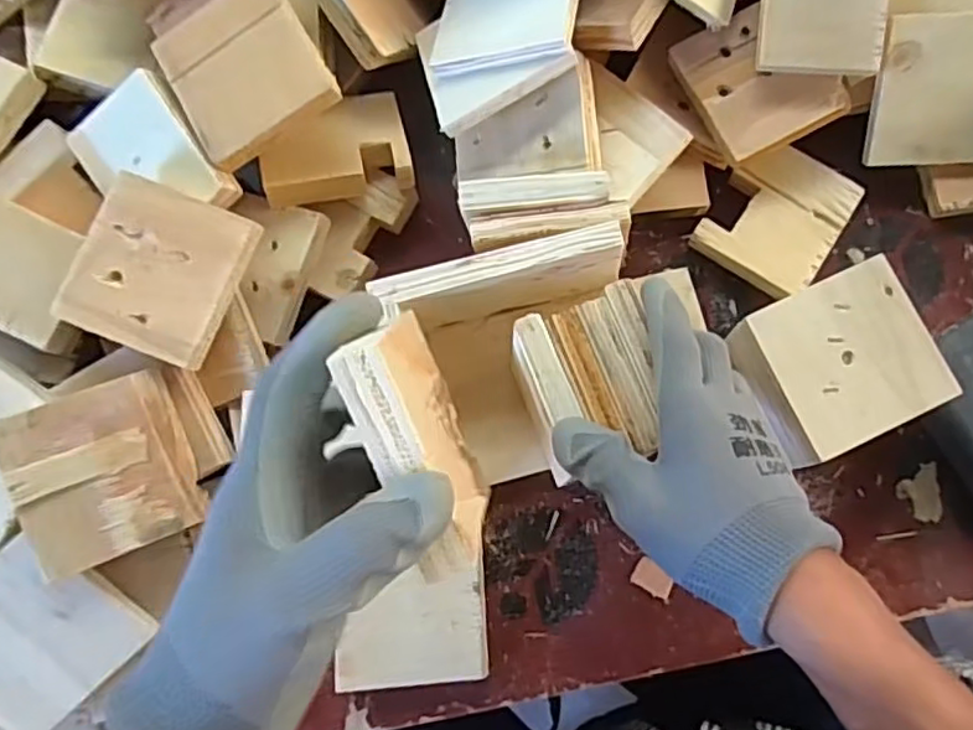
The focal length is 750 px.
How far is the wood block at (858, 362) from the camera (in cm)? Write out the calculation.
Edge pixels: (761, 405), (925, 324)
True span ≈ 11.0 cm
Span in the image = √((925 - 761)² + (405 - 324)²) = 183 px
Distance from the camera = focal length × true span / span in the image = 750 × 11.0 / 183 = 45.1 cm
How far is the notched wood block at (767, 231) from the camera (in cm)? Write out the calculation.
Edge pixels: (814, 158), (740, 278)
True span ≈ 9.3 cm
Span in the image = √((814 - 740)² + (278 - 158)²) = 141 px
Distance from the camera = focal length × true span / span in the image = 750 × 9.3 / 141 = 49.5 cm
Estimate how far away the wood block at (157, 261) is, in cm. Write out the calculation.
Edge pixels: (189, 197), (124, 347)
True span ≈ 9.3 cm
Span in the image = √((189 - 124)² + (347 - 197)²) = 163 px
Distance from the camera = focal length × true span / span in the image = 750 × 9.3 / 163 = 42.8 cm
